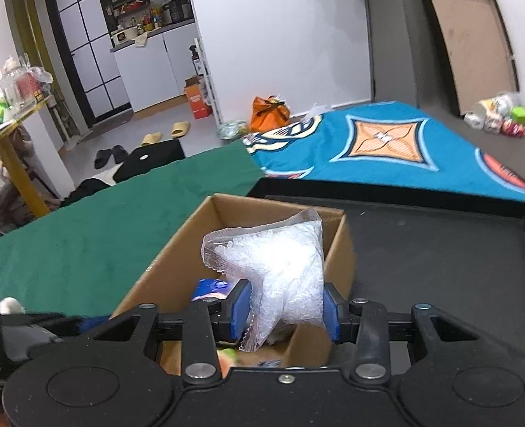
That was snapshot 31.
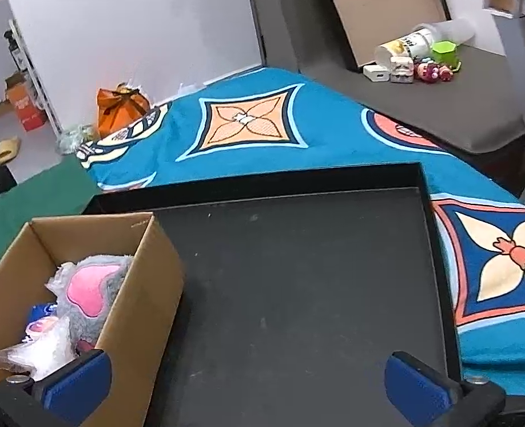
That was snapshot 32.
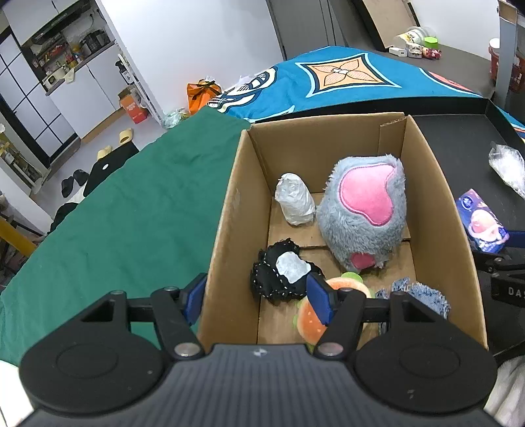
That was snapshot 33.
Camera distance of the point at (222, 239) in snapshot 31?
0.145 m
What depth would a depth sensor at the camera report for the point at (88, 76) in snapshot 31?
2.385 m
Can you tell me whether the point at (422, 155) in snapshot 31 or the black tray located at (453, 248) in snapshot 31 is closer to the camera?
the black tray located at (453, 248) in snapshot 31
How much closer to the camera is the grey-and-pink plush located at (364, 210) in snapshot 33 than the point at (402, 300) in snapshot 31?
0.105 m
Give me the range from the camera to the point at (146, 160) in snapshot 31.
1.172 m
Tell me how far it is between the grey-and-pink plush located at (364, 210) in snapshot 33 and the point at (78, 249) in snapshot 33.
0.451 m
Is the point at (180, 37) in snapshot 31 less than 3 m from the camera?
yes
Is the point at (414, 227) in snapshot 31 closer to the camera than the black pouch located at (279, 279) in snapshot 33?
no
